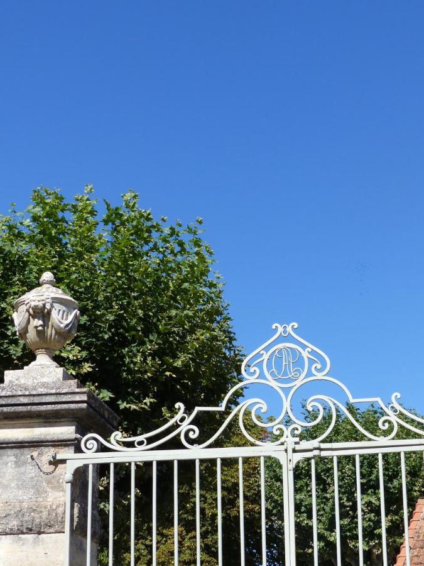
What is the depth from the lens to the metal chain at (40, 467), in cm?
573.4
